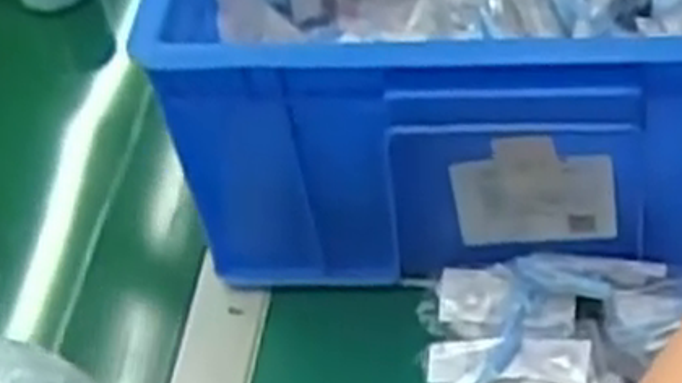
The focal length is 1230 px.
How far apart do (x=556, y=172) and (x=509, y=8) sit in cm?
11.2

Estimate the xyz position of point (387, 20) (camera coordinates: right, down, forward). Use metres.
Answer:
(0.025, -0.091, 0.671)

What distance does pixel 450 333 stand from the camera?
617 millimetres

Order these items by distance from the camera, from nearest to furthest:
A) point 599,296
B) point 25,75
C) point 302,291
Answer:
point 599,296 < point 302,291 < point 25,75

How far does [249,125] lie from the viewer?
1.923 ft

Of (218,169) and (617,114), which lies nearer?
(617,114)

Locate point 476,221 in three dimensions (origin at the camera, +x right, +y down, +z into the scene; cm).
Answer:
(6.9, 1.5, 62.5)

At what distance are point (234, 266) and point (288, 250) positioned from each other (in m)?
0.031

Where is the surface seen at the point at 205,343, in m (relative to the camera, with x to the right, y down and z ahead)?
(-0.071, 0.080, 0.656)

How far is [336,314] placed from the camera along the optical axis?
654mm

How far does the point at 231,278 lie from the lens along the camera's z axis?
663 millimetres

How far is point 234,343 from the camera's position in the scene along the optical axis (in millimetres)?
658

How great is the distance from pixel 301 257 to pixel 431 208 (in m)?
0.077

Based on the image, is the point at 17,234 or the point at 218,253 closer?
the point at 218,253

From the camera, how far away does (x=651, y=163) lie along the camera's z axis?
0.586 m

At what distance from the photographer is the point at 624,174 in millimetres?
595

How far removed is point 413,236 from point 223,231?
0.097 m

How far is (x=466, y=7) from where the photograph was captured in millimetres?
668

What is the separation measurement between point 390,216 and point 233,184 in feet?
0.261

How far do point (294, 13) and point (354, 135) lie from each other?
12.1 cm

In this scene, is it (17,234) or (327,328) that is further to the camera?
(17,234)

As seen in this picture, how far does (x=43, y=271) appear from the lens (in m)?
1.010

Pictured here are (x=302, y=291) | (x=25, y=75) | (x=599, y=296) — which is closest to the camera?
(x=599, y=296)
